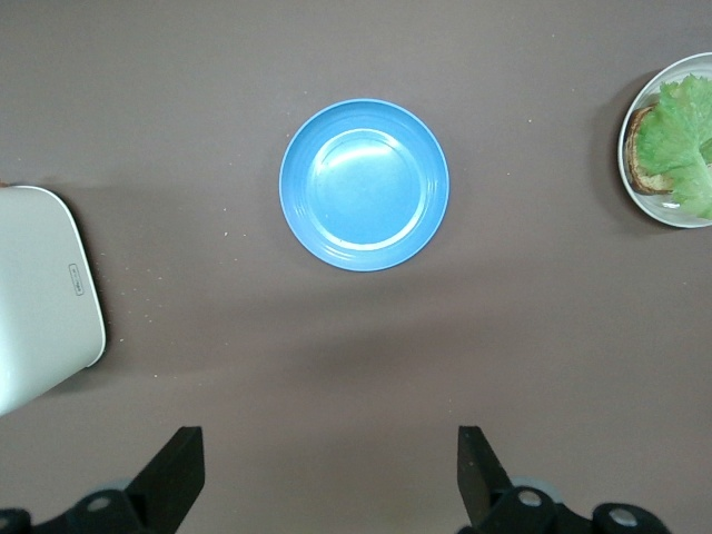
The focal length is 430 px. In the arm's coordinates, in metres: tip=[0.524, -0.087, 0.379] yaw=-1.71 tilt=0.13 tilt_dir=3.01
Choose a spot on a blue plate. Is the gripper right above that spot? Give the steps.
Blue plate: pixel (364, 183)
Spot straight below the gripper: (350, 258)
Gap right in the picture ≈ 0.019 m
Gap up in the picture ≈ 0.089 m
Picture right, in the arm's axes = (cos(yaw), sin(yaw)) = (cos(-1.71), sin(-1.71)) = (-0.139, -0.990)
Picture up, in the arm's axes = (-sin(yaw), cos(yaw)) = (0.990, -0.139)
Move = gap right * picture right + gap up * picture up = 0.019 * (-0.139, -0.990) + 0.089 * (0.990, -0.139) = (0.085, -0.031) m
Goal = tip + move = (0.524, -0.087) + (0.085, -0.031) = (0.609, -0.118) m
Length of the move = sqrt(0.085^2 + (-0.031)^2) = 0.090 m
Lined up (within 0.02 m)? 0.090 >= 0.02, so no
